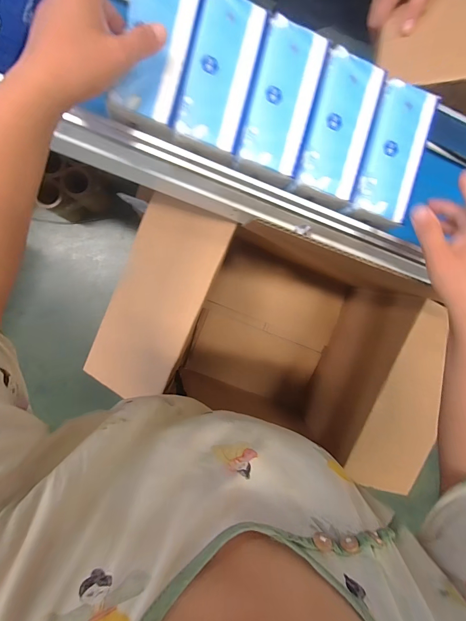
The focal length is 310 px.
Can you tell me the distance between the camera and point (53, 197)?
3.108 feet

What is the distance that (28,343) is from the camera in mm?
1122

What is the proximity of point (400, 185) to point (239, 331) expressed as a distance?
549mm

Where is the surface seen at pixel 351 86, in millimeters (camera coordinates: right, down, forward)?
(118, -223, 305)

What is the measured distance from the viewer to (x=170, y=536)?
0.581 ft

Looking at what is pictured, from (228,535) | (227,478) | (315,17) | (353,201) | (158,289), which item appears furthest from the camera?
(315,17)

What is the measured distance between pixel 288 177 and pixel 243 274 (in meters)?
0.460

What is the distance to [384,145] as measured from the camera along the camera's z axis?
31.9 centimetres

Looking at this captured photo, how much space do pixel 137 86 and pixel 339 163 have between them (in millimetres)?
205

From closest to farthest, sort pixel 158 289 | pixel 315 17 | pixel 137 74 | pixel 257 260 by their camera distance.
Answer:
pixel 137 74, pixel 158 289, pixel 257 260, pixel 315 17

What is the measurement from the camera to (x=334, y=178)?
0.315 metres

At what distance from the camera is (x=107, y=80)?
243 mm

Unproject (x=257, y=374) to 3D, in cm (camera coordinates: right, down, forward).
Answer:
(6.4, 16.7, 80.5)

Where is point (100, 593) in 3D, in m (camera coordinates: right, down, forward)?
(-0.061, 0.131, 0.144)

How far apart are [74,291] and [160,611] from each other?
119.5 cm

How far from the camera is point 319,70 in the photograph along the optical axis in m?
0.305

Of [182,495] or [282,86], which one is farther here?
[282,86]

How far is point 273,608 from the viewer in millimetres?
159

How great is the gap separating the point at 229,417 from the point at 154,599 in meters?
0.165

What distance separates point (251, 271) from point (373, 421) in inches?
16.54

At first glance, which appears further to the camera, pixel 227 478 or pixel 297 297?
pixel 297 297

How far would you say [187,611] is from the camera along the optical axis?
0.146 m

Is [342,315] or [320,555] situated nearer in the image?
[320,555]
